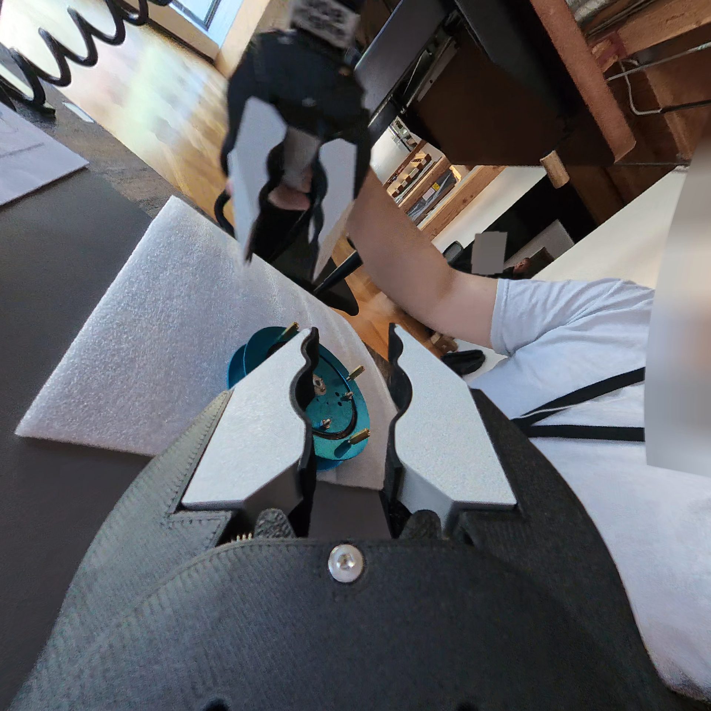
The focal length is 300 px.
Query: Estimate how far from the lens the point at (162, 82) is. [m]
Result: The camera is 2.757 m from the point at (162, 82).
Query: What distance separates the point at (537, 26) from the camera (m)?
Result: I'd say 0.419 m.
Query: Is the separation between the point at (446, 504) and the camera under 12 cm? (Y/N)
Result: Y
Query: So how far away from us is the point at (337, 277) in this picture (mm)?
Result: The camera is 1013 mm from the point at (337, 277).
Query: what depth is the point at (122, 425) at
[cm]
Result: 14.8 cm from the camera.
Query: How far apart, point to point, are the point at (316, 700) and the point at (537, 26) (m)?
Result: My estimate is 0.685 m.
